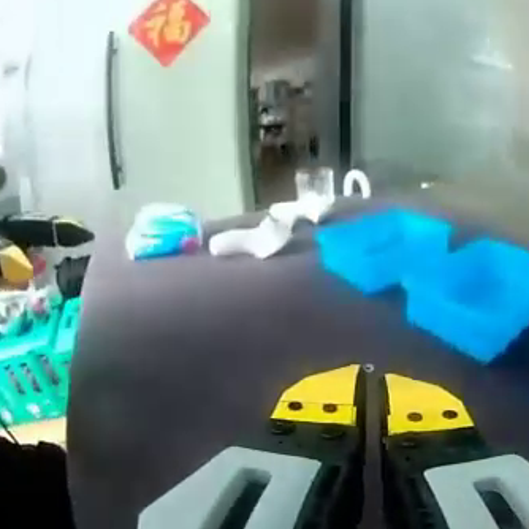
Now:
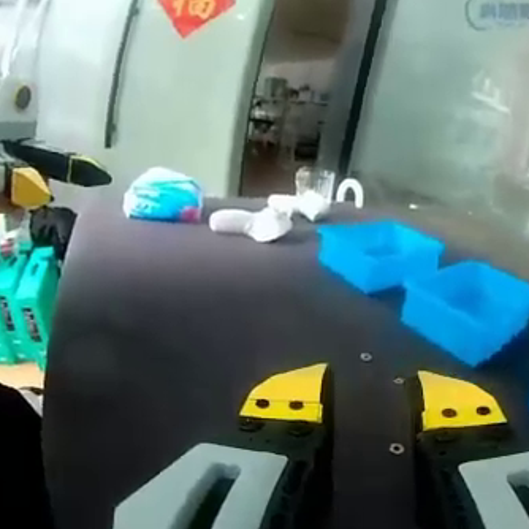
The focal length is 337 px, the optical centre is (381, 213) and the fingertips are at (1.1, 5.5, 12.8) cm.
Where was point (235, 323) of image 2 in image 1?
[237, 350]
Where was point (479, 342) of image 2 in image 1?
[491, 334]
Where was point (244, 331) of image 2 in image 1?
[246, 356]
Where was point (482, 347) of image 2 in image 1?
[495, 339]
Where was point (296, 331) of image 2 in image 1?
[303, 345]
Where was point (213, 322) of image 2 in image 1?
[215, 351]
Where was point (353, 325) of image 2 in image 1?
[360, 330]
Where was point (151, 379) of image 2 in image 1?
[162, 415]
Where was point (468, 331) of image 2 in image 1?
[477, 324]
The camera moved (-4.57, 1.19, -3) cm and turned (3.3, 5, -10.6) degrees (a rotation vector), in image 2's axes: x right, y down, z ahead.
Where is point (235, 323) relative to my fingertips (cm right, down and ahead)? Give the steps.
Match in image 1: (237, 350)
Lens distortion: too large to triangulate
Estimated depth ~ 29.4 cm
Right of the camera ~ -14.3 cm
Down from the camera ~ 10.8 cm
From the fingertips = (right, down, depth) - fingertips = (-14.3, 10.8, 29.4) - (1.1, 5.5, 12.8) = (-15.4, 5.3, 16.6) cm
Is that point where the fingertips would close? no
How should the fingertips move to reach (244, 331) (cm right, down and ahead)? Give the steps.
Match in image 1: (246, 356)
Lens distortion: too large to triangulate
Estimated depth ~ 28.7 cm
Right of the camera ~ -13.0 cm
Down from the camera ~ 11.3 cm
From the fingertips = (right, down, depth) - fingertips = (-13.0, 11.3, 28.7) - (1.1, 5.5, 12.8) = (-14.1, 5.8, 15.9) cm
Is that point where the fingertips would close? no
